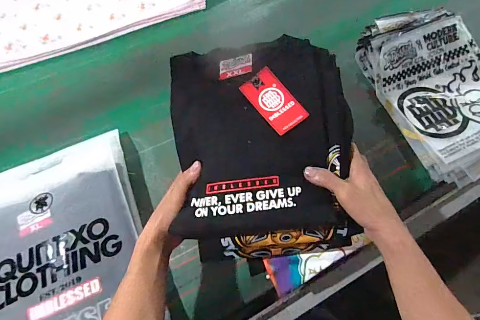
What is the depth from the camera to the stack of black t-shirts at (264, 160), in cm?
42.2
